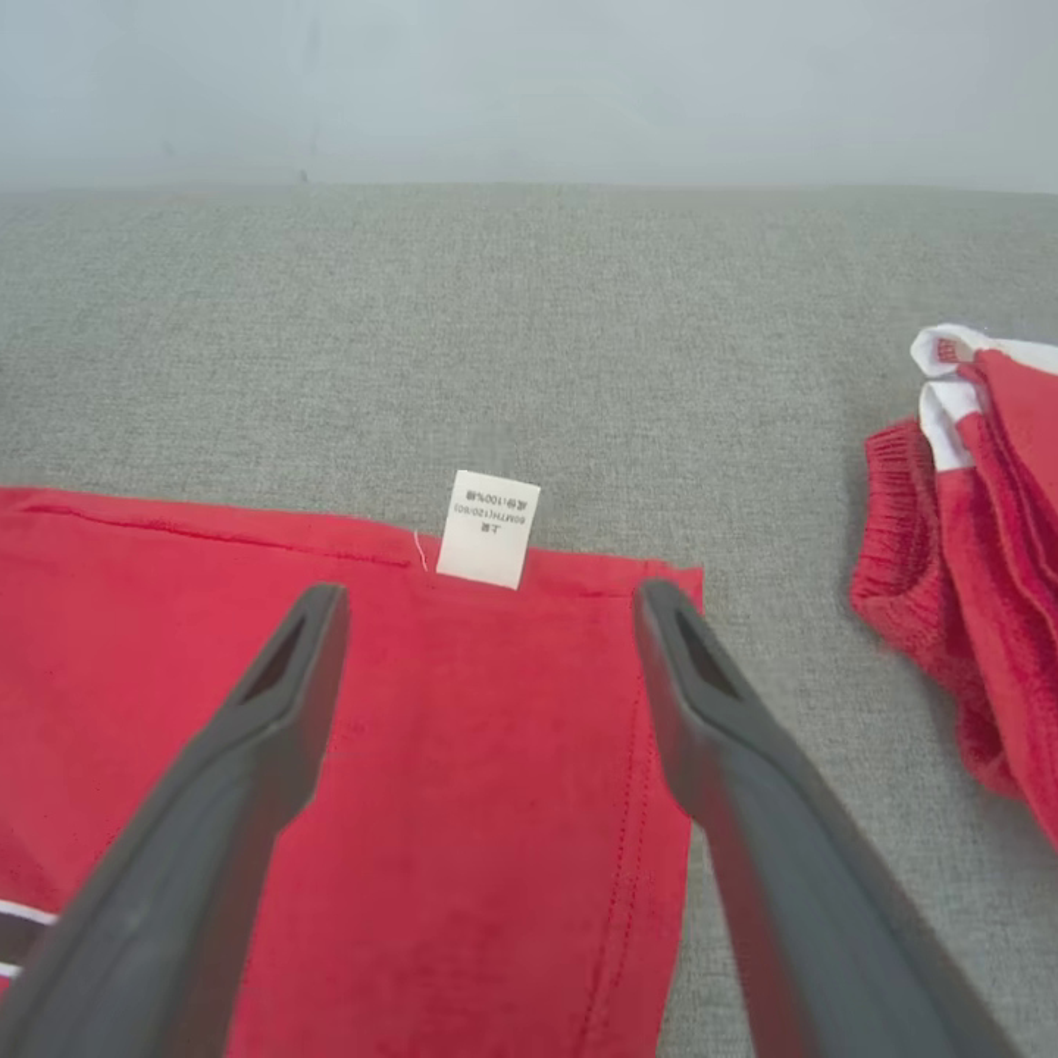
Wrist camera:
Does a 1 centimetre opening suffice to grasp the white care label near (491, 501) across its width?

No

What is the distance between the camera and the white care label near (491, 501)? Roughly is fine. Say it as you would aloud.

Twenty-one centimetres

